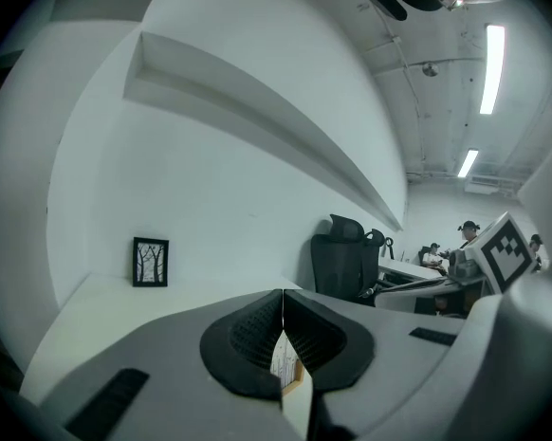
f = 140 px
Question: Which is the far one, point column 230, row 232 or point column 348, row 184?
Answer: point column 348, row 184

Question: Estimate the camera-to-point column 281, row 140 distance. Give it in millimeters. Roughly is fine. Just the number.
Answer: 638

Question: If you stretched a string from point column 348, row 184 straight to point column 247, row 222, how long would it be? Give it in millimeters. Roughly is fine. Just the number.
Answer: 948

